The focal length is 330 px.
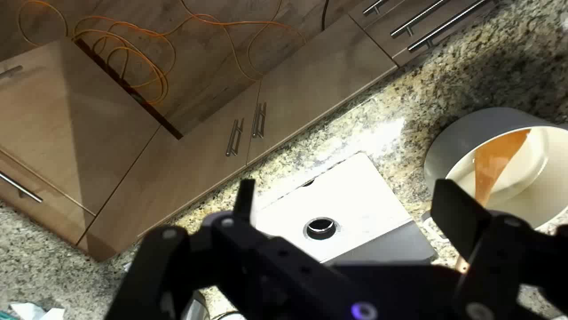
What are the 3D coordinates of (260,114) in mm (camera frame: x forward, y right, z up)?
(1004, -80, 144)

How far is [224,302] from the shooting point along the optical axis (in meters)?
0.902

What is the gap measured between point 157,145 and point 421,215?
1163mm

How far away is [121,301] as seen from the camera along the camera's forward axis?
8.1 centimetres

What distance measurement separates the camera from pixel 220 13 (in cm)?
137.5

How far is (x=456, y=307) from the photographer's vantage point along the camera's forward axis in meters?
0.072

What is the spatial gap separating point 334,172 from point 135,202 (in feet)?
2.622

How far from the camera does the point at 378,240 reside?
98.0 cm

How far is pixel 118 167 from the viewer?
1177 mm

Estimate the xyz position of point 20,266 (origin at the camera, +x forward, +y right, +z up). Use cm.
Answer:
(81.8, -66.7, -26.5)

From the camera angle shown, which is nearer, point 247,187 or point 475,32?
point 247,187

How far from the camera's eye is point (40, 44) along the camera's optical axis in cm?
143.9

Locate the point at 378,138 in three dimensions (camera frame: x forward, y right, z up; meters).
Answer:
(0.618, 0.175, 0.041)

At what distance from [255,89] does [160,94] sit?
1.655ft

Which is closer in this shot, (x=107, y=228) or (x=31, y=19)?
(x=107, y=228)

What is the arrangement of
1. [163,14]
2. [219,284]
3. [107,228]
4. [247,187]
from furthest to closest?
1. [163,14]
2. [107,228]
3. [247,187]
4. [219,284]

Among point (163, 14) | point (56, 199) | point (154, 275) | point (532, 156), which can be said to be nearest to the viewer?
point (154, 275)

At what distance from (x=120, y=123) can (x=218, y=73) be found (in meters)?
0.476

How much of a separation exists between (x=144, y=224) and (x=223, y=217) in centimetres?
88.1

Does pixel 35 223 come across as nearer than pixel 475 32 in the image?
No

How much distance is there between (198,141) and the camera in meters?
1.337

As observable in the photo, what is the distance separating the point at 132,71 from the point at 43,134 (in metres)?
0.629

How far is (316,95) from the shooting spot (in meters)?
0.778
